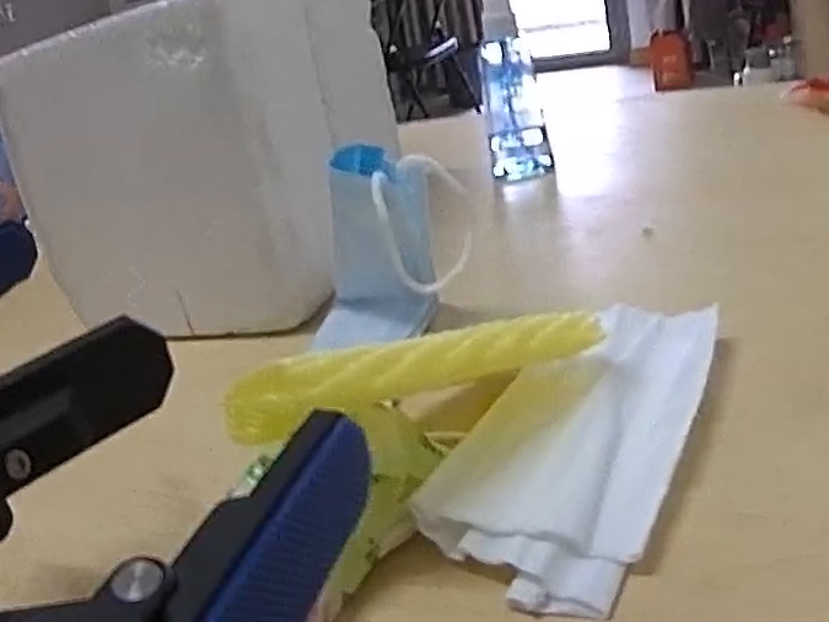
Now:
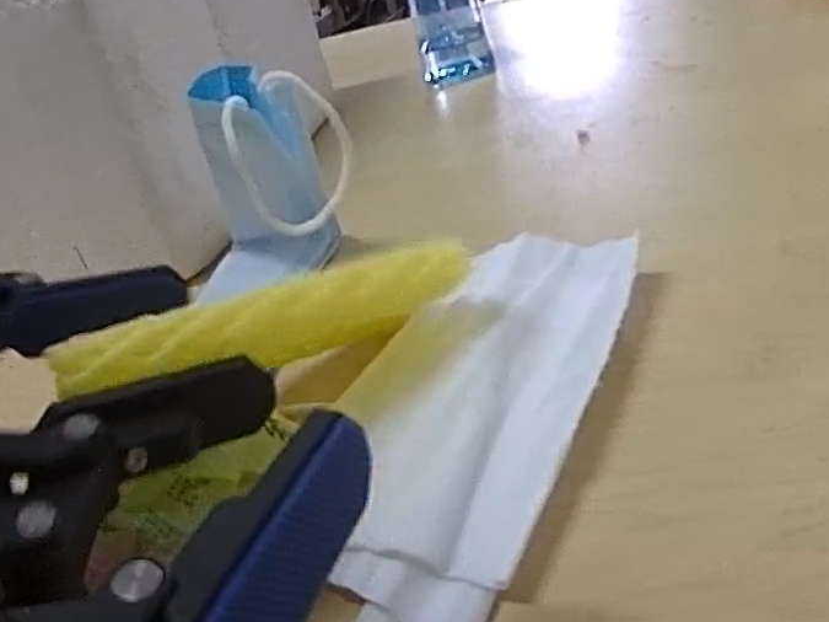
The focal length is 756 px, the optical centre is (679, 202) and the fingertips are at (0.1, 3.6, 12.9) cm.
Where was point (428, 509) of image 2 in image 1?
[570, 505]
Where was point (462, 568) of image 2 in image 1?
[600, 548]
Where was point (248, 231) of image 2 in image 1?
[357, 291]
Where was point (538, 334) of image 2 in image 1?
[641, 381]
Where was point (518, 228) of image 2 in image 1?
[609, 300]
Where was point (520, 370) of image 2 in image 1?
[630, 406]
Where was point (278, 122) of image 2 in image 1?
[408, 197]
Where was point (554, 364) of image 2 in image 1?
[657, 402]
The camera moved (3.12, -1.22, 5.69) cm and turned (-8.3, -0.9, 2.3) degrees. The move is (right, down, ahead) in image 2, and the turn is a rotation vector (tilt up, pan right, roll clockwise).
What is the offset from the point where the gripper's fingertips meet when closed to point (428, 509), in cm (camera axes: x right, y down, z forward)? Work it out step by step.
In image 1: (570, 505)
Lens distortion: too large to triangulate
Depth ≈ 15.0 cm
Right of the camera ≈ -5.5 cm
Down from the camera ≈ 6.8 cm
From the fingertips = (right, down, depth) - fingertips = (-5.5, 6.8, 15.0) - (0.1, 3.6, 12.9) = (-5.6, 3.2, 2.1) cm
Between the fingers? no
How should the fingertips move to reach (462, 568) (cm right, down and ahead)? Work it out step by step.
In image 1: (600, 548)
Lens distortion: too large to triangulate
Depth ≈ 14.0 cm
Right of the camera ≈ -4.5 cm
Down from the camera ≈ 7.7 cm
From the fingertips = (right, down, depth) - fingertips = (-4.5, 7.7, 14.0) - (0.1, 3.6, 12.9) = (-4.6, 4.1, 1.1) cm
Between the fingers? no
